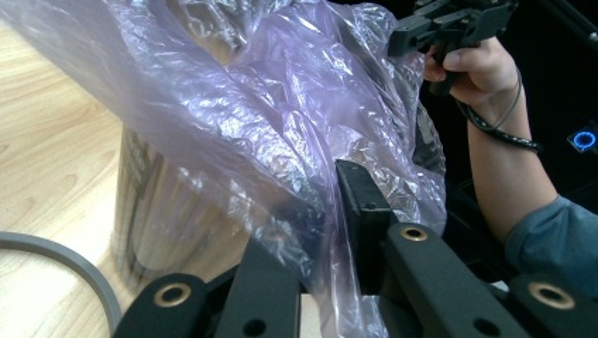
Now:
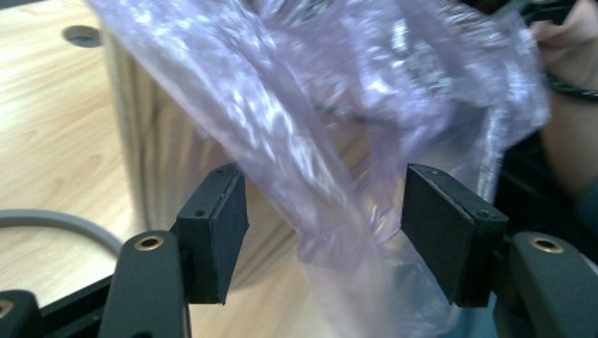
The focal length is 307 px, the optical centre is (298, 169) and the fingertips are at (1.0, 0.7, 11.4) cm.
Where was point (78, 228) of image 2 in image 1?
[51, 253]
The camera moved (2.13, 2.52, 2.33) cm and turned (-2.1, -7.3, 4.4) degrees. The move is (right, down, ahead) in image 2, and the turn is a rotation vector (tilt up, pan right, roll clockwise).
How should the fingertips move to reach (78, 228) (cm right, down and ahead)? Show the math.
Same point in image 1: (51, 253)
Lens distortion: small
Without the rotation = (51, 253) rotated by (2.1, 7.3, -4.4) degrees = (117, 250)
Shift in x = 117 - 78 = 39 px
Pixels from centre = 117 - 298 = -181 px
Depth = (focal length * move right - pixels from centre * move ahead) / shift = (307 * 2.13 - (-181) * 2.33) / 39 = (653.91 - (-421.73)) / 39 = 1075.64 / 39 = 27.6 cm
Right of the camera ~ -20.0 cm
Down from the camera ~ 5.5 cm
Offset = (right, down, depth) - fingertips = (-20.0, 5.5, 27.6) - (1.0, 0.7, 11.4) = (-21.0, 4.8, 16.2) cm
Would the fingertips close on that exact spot? no
